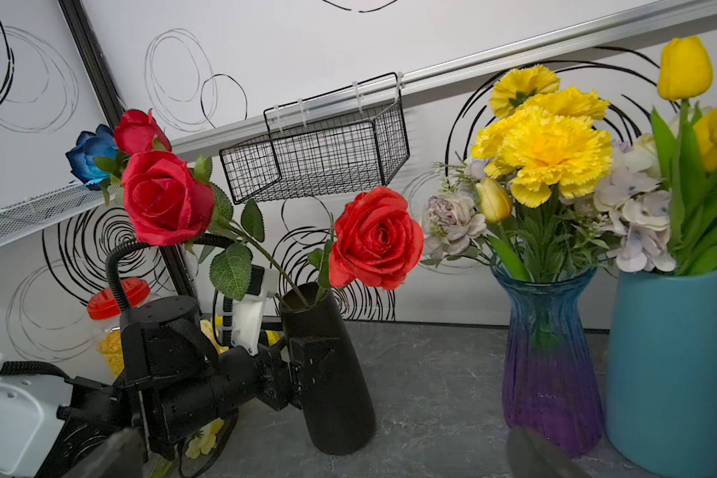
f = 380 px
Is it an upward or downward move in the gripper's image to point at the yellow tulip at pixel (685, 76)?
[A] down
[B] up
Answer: B
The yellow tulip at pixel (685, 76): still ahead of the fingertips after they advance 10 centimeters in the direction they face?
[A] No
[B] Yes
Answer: B
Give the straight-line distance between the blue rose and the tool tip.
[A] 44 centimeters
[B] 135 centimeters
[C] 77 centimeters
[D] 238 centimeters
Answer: A
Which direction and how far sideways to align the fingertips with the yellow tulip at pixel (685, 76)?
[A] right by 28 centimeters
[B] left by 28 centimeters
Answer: A
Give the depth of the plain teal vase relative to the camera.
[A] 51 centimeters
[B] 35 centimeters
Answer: B
